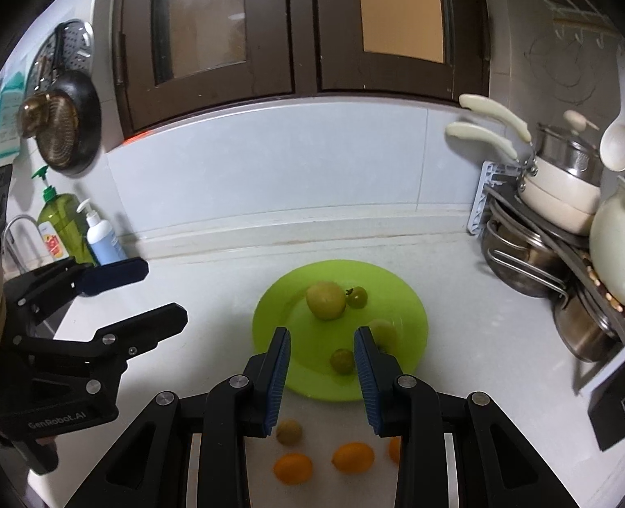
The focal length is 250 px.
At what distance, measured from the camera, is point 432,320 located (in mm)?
311

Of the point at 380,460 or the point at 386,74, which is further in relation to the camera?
the point at 386,74

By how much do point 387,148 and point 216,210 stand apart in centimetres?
32.3

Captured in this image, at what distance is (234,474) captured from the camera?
0.040 metres

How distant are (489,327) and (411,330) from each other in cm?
13.2

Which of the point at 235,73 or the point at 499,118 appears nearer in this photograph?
the point at 499,118

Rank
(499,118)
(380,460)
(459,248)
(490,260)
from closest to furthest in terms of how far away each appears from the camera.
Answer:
(380,460) → (499,118) → (490,260) → (459,248)

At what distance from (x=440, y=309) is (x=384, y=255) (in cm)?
14.4

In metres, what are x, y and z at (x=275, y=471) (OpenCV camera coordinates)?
(-0.036, 0.195, 0.163)

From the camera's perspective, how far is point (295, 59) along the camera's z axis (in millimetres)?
342

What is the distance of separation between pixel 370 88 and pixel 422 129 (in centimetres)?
11.9

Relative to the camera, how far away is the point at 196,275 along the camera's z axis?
421 millimetres

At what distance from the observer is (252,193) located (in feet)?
1.401

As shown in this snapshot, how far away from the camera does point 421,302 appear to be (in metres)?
0.312

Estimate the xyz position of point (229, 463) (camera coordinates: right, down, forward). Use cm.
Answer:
(-2.1, 5.1, 4.3)

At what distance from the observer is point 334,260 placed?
0.394m

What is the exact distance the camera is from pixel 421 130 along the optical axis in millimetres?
365

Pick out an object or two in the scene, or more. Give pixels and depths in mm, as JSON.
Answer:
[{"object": "small green fruit", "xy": [342, 360], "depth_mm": 251}]
